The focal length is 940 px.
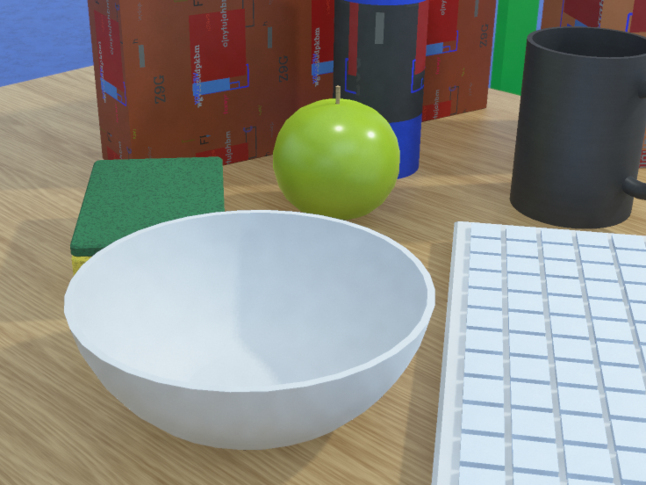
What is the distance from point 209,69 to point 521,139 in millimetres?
203

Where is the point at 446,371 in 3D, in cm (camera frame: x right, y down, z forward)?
(5.2, 5.4, 39.7)

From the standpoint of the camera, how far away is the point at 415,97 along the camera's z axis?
606 mm

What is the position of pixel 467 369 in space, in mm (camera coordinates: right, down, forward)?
(60, 53, 393)

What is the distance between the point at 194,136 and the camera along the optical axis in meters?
0.618

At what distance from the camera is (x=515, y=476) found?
332 millimetres

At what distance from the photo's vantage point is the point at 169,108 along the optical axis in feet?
1.970

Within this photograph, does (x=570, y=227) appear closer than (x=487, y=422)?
No

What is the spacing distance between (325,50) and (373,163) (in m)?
0.155

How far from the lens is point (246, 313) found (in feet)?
1.441

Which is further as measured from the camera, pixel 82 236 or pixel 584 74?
pixel 584 74

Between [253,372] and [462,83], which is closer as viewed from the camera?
[253,372]

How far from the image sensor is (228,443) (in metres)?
0.339

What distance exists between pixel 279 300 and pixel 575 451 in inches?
6.14

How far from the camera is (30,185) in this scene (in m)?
0.605

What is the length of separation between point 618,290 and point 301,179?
0.182 meters

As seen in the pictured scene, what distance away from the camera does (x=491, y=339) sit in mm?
414

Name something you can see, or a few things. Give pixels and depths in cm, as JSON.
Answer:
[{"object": "bowl", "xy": [250, 323], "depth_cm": 43.7}, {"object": "mug", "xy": [587, 126], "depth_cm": 52.9}]
